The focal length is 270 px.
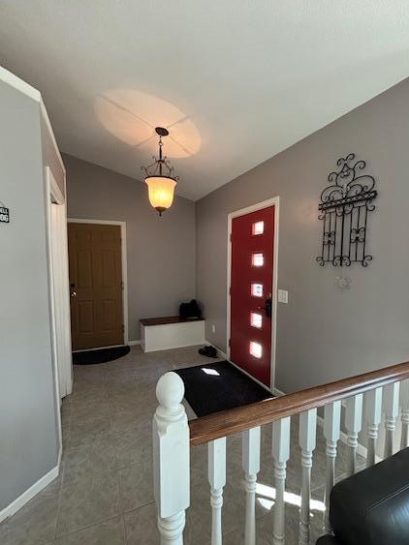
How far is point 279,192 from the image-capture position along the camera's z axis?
2.70m

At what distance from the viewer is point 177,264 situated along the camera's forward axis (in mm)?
4692

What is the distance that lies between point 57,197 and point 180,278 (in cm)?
265

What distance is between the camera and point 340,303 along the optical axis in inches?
81.8

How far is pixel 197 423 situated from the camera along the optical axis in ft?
2.39

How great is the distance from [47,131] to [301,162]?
6.68 feet

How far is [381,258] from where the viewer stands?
1.80 meters

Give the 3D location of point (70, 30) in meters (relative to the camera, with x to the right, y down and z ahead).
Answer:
(-0.81, -1.46, 1.67)

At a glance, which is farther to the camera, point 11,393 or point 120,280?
point 120,280

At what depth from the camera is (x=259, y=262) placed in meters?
3.03

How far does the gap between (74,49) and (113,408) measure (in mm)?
2851

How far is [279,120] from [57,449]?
9.76 ft

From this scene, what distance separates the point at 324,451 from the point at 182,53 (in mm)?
2881

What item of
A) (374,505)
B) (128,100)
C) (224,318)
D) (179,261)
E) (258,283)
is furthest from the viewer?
(179,261)

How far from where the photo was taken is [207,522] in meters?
1.39

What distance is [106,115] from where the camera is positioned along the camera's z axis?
2614 millimetres

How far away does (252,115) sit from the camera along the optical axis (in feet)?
7.40

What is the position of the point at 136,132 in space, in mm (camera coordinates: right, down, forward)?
(-708, -1445, 2822)

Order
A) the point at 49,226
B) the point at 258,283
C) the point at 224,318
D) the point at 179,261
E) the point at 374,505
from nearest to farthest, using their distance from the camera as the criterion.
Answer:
the point at 374,505 → the point at 49,226 → the point at 258,283 → the point at 224,318 → the point at 179,261

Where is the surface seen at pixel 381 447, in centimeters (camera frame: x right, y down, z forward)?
(124, 124, 184)

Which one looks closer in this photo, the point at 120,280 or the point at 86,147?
the point at 86,147

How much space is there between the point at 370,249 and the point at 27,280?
7.30 feet

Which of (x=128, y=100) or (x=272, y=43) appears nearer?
(x=272, y=43)
